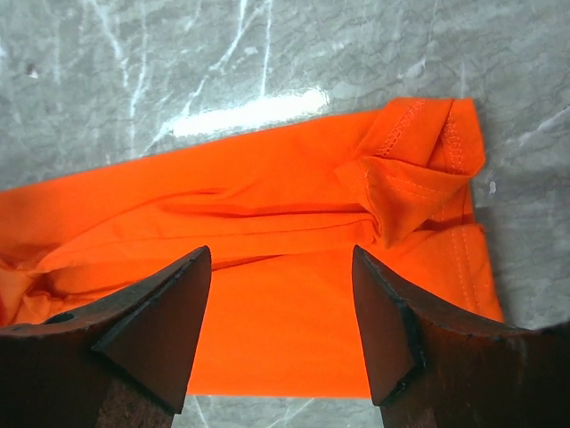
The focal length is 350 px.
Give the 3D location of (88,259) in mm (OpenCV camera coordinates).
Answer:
(-176, 40, 301)

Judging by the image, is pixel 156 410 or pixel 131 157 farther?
pixel 131 157

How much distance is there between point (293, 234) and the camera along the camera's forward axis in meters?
0.236

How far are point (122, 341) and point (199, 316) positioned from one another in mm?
59

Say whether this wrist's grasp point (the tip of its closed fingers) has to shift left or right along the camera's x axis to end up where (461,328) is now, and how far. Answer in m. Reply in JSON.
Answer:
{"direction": "right", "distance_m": 0.038}

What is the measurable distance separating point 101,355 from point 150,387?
0.091ft

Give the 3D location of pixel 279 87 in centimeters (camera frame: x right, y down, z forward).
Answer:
(-0.8, -8.2, 23.2)

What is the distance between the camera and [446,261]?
209mm

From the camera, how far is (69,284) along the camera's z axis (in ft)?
1.104

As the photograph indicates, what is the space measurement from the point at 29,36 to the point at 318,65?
0.810ft

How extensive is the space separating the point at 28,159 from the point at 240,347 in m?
0.260

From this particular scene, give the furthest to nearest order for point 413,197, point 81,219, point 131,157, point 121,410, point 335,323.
point 81,219 → point 131,157 → point 335,323 → point 413,197 → point 121,410

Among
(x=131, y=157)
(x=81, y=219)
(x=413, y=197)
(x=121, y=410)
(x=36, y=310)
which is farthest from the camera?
(x=36, y=310)

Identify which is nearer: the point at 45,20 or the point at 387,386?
the point at 387,386

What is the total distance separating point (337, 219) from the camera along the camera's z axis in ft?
0.746

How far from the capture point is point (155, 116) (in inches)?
10.52

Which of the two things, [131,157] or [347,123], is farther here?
[131,157]

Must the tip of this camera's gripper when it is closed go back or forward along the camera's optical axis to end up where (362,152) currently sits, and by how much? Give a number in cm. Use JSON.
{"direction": "forward", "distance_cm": 5.6}

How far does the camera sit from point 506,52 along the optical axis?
0.188m

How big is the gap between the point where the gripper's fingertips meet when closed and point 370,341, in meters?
0.055

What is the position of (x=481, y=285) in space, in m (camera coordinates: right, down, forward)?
(0.112, 0.043, 0.205)

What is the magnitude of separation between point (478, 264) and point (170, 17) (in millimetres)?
259

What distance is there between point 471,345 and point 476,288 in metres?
0.182

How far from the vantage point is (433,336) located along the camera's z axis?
0.203 feet

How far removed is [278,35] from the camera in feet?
0.733

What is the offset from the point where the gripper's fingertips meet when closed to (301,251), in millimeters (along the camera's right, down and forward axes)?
(12, 7, 81)

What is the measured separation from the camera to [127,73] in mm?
265
